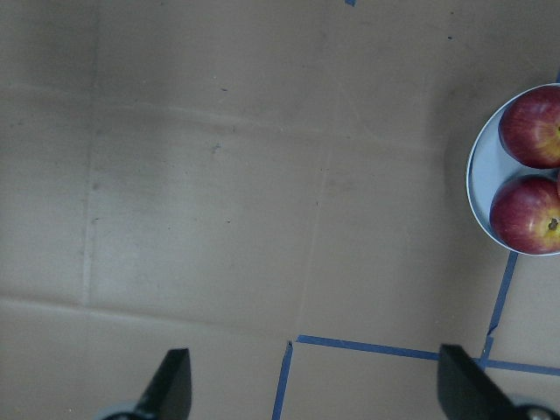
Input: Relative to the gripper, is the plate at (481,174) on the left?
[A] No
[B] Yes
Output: [A] No
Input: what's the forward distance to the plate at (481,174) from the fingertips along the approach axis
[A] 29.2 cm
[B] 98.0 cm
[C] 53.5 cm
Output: [A] 29.2 cm
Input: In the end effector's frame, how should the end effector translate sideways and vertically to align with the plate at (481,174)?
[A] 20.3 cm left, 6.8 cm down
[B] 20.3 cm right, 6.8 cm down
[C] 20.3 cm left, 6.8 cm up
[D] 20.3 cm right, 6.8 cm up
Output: [D] 20.3 cm right, 6.8 cm up
